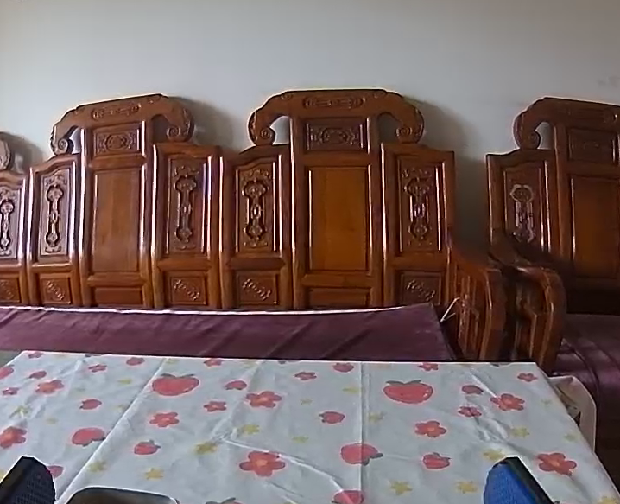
1. Which has more distance from the camera: the spot at x=279, y=379 or the spot at x=121, y=308? Reply in plain English.
That would be the spot at x=121, y=308.
2. The spot at x=273, y=27 vs the spot at x=356, y=440: is the first one farther from the camera?
yes
3. Along the viewing direction, how far away is the spot at x=255, y=92 (m)? Reply in plain English.
1.61 metres from the camera.
4. What depth does the camera see the spot at x=440, y=105 at (m)? Reply in plain English.
The depth is 1.56 metres.
